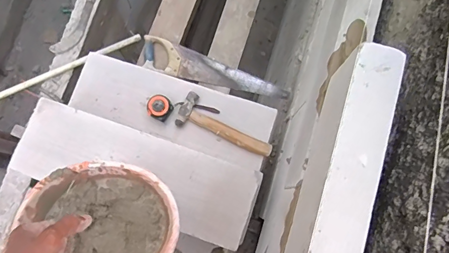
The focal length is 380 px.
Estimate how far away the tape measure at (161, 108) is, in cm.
109.5
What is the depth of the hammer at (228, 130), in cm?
108.9
